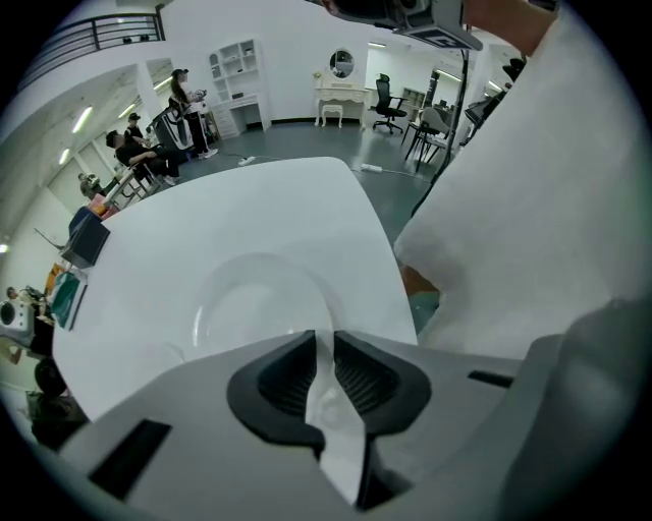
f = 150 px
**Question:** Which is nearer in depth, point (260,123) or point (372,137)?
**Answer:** point (372,137)

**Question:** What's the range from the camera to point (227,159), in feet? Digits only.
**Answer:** 6.4

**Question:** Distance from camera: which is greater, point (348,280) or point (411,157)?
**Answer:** point (411,157)

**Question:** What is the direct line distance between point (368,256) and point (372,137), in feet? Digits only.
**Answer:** 10.0

